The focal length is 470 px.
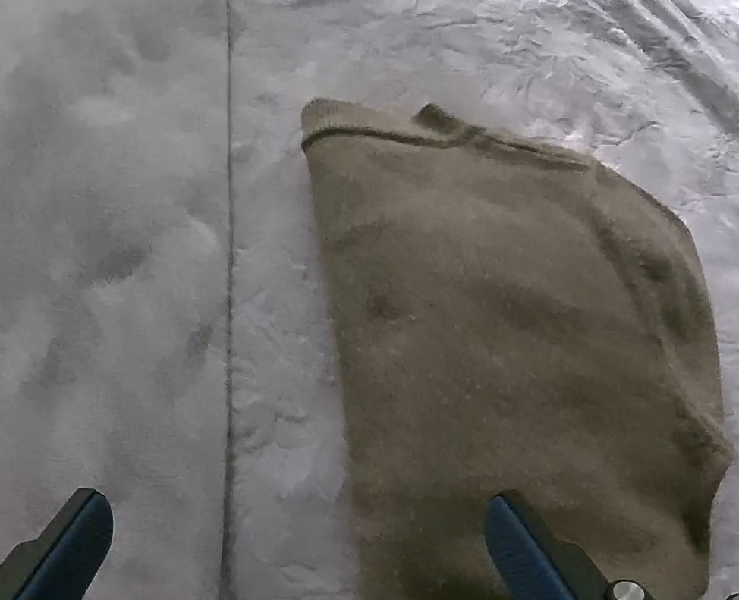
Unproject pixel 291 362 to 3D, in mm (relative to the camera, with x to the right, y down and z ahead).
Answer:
(-39, 32, 234)

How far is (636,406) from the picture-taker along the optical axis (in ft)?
0.705

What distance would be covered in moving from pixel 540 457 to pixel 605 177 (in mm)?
177

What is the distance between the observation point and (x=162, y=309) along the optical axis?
0.219m

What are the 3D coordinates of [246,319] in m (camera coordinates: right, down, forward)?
(-0.064, 0.010, 0.239)

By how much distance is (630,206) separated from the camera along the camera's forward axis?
254mm

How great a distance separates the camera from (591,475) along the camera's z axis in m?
0.200

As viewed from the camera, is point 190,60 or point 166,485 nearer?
point 166,485

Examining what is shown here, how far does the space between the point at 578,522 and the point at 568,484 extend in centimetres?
2.1

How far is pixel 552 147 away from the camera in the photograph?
26.5 centimetres

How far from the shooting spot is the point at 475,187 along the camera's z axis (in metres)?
0.246

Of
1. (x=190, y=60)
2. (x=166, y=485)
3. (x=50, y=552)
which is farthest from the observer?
(x=190, y=60)

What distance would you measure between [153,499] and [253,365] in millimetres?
84

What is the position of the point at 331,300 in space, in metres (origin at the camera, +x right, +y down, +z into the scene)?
(-0.018, 0.000, 0.223)

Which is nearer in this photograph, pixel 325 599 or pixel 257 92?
pixel 325 599

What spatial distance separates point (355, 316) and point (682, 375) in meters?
0.194

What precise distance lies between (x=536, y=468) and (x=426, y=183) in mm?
150

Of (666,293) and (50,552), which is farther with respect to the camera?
(666,293)

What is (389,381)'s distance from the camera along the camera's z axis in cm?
20.5

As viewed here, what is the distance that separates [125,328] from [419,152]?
0.180 m

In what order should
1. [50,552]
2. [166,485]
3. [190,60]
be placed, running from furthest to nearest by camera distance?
[190,60] > [166,485] > [50,552]

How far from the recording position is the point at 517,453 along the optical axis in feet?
0.644

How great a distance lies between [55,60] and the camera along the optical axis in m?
0.227
